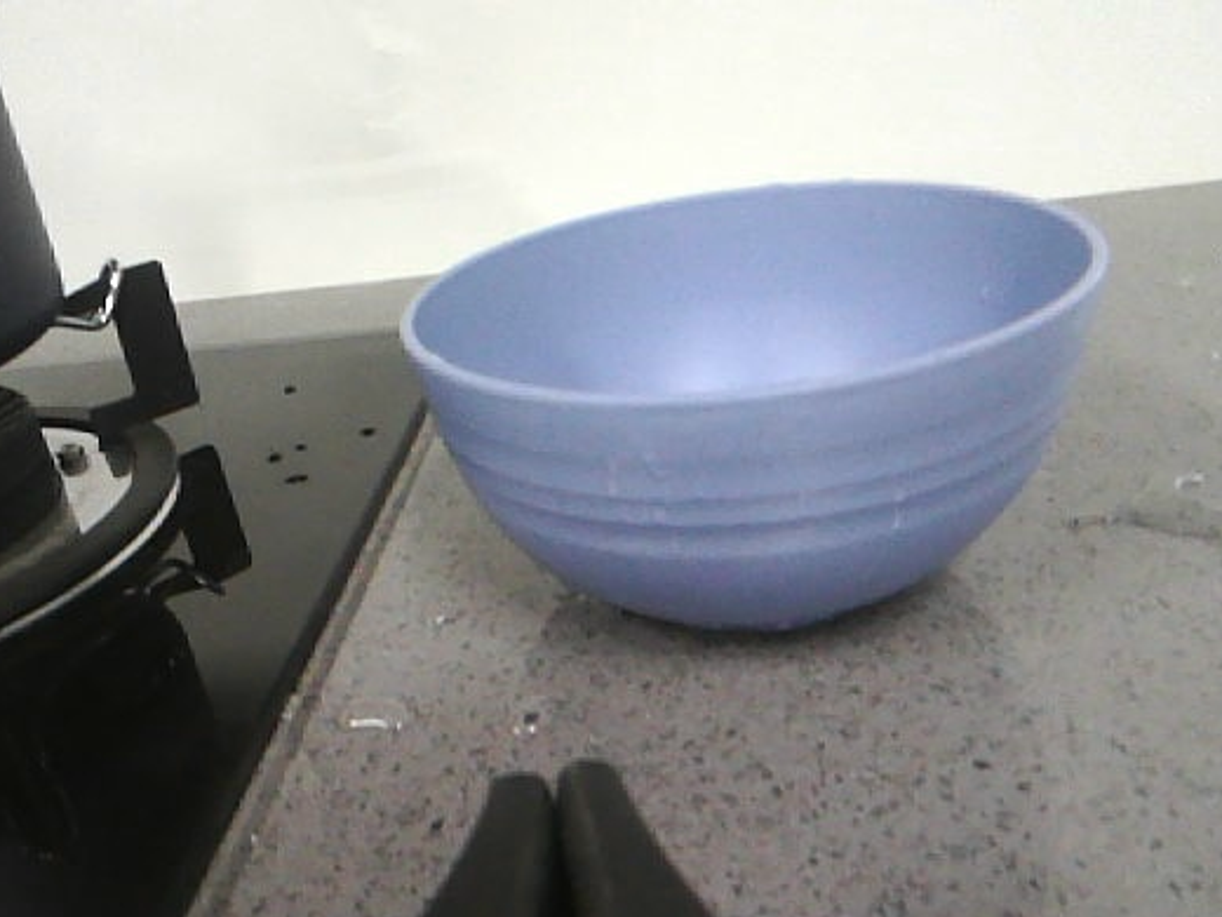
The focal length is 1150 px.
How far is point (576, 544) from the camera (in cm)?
22.6
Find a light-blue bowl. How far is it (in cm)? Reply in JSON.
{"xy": [743, 410], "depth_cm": 18.9}
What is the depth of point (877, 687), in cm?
23.7
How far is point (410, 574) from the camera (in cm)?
30.9
